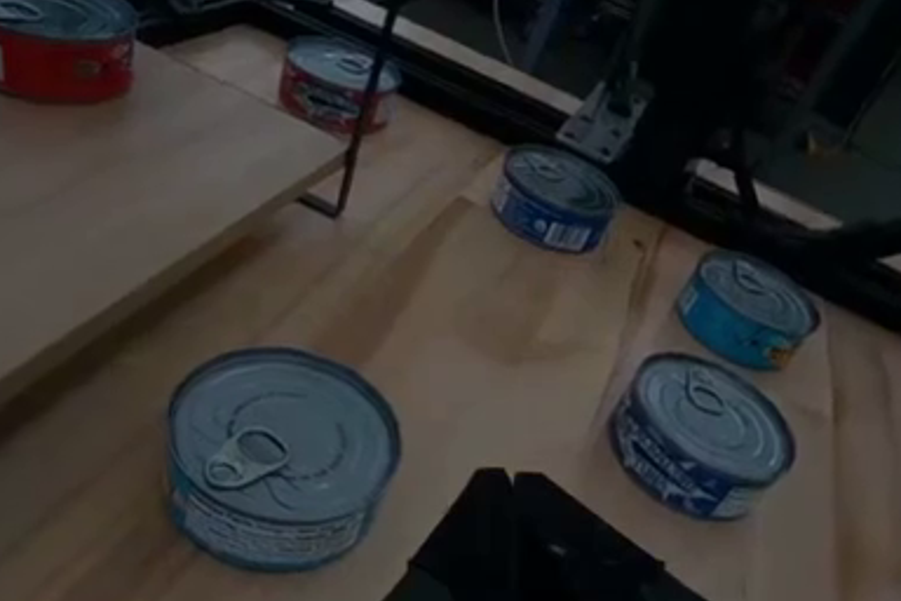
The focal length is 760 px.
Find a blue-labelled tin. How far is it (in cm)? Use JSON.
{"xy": [554, 200], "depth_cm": 49.6}
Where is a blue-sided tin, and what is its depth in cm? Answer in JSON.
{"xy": [285, 447], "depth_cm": 27.4}
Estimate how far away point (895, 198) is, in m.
3.43
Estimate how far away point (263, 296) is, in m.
0.38
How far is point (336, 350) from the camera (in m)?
0.37
